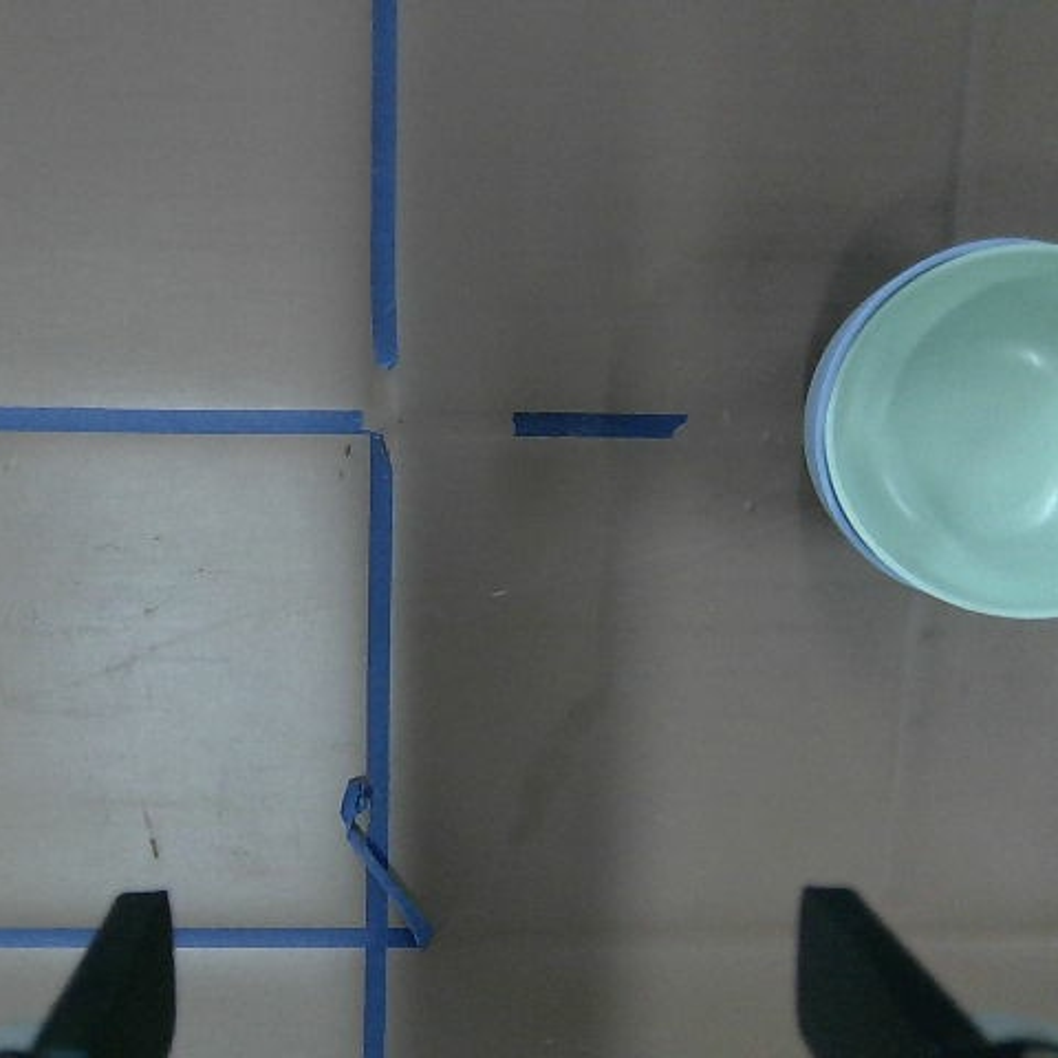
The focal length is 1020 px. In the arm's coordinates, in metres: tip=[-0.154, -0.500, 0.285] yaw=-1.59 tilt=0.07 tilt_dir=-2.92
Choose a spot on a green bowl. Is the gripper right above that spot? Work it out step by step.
Green bowl: at (970, 397)
Where the gripper would land: (429, 550)
Gap right in the picture ≈ 0.228 m
Gap up in the picture ≈ 0.064 m
Picture right, in the arm's axes = (cos(yaw), sin(yaw)) = (cos(-1.59), sin(-1.59)) = (-0.019, -1.000)
Picture up, in the arm's axes = (-sin(yaw), cos(yaw)) = (1.000, -0.019)
Move = gap right · picture right + gap up · picture up = 0.228 · (-0.019, -1.000) + 0.064 · (1.000, -0.019) = (0.060, -0.229) m
Target = tip + move = (-0.154, -0.500) + (0.060, -0.229) = (-0.094, -0.729) m
Length of the move = √(0.060² + (-0.229)²) = 0.237 m
Lined up (within 0.02 m)? 0.237 ≥ 0.02, so no
